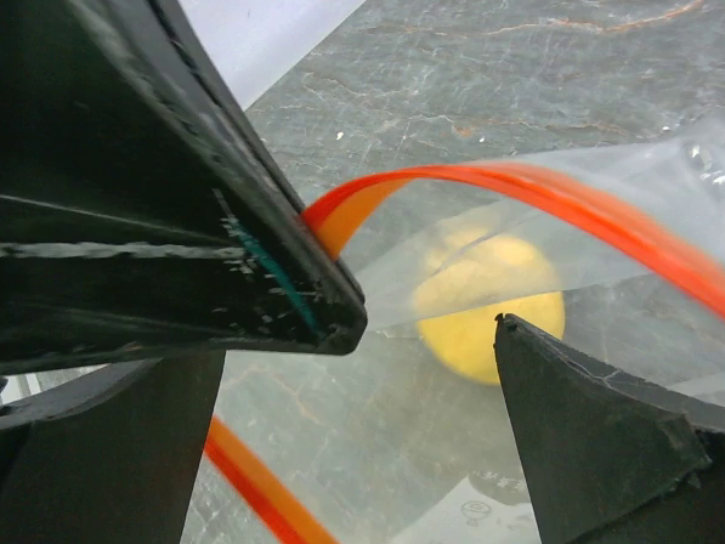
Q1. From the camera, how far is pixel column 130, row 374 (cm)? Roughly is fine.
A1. Maybe 10 cm.

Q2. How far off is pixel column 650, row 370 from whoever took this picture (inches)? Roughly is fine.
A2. It's about 11 in away.

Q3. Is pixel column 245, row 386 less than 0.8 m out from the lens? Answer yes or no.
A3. Yes.

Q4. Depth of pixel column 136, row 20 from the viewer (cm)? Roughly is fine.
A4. Its depth is about 6 cm.

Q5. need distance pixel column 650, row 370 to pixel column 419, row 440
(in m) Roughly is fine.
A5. 0.14 m

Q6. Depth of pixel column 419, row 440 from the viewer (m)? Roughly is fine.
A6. Roughly 0.30 m from the viewpoint.

